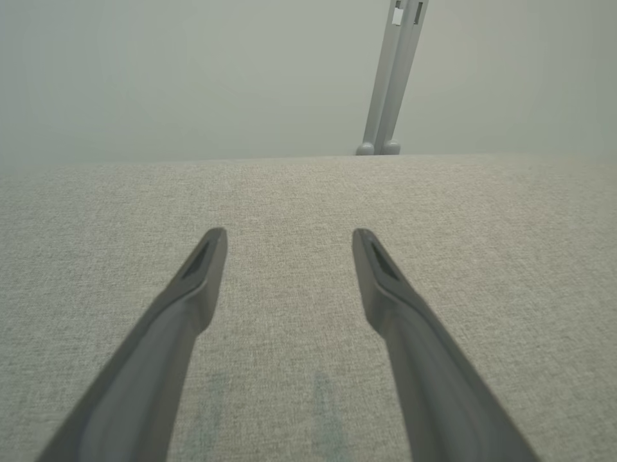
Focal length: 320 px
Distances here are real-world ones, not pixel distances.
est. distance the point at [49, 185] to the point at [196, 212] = 16 cm
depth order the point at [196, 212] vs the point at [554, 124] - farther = the point at [554, 124]
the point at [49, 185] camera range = 27 cm
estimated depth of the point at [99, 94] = 50 cm
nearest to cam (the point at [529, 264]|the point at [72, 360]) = the point at [72, 360]
